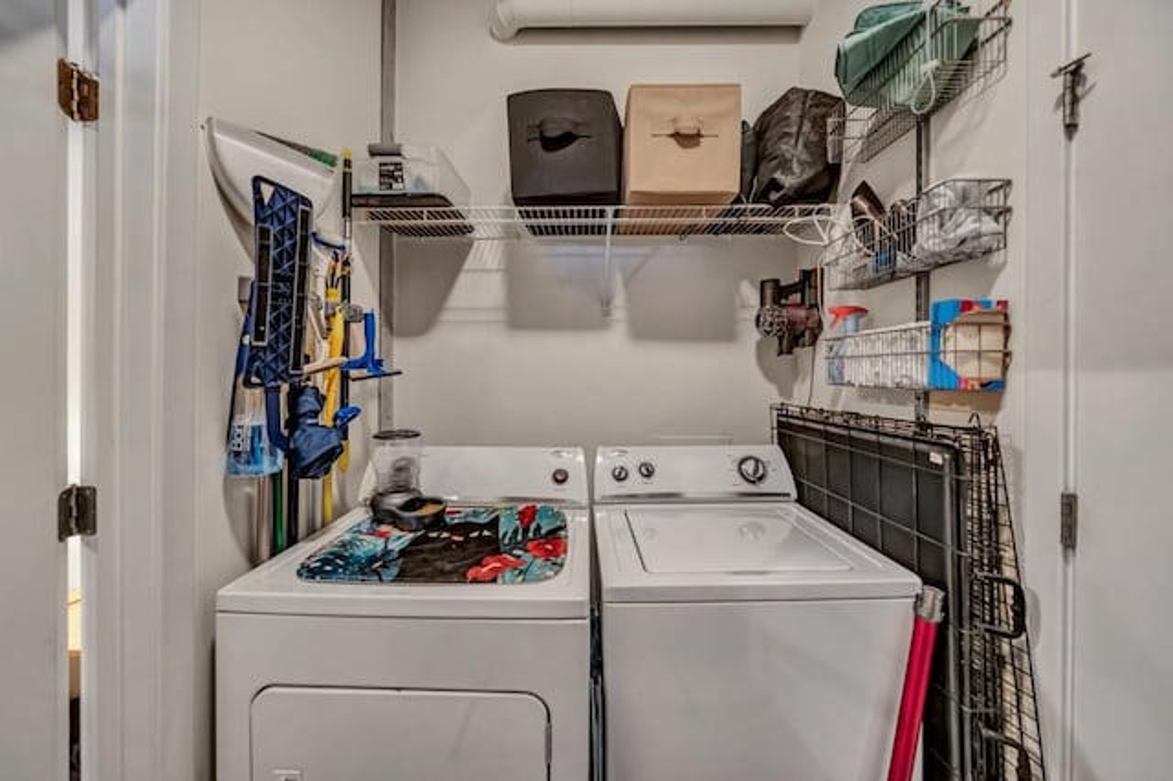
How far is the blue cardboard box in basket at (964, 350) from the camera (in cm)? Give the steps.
Opposite edges: (969, 299), (969, 390)
Physical size ≈ 19.4 cm
Size in the image = 390 - 299 = 91 px
Focal length ≈ 540 px
Distance = focal length · physical size / size in the image = 540 · 19.4 / 91 = 115.1 cm
